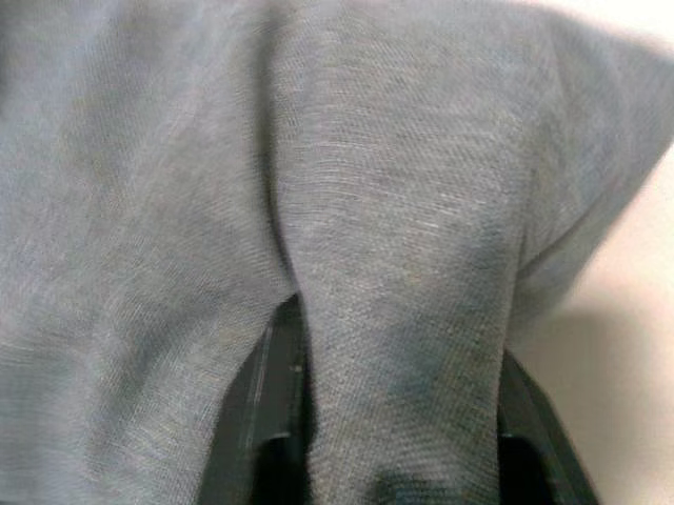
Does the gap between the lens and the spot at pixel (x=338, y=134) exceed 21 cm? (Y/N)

N

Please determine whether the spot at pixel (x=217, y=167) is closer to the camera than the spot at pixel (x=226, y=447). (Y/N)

N

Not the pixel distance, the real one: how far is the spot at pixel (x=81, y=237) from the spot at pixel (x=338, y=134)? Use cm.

approx 6.9 cm

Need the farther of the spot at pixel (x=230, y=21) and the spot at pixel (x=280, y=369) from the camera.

The spot at pixel (x=230, y=21) is further away.

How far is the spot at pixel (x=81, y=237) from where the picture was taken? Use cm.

Around 10.6 cm.

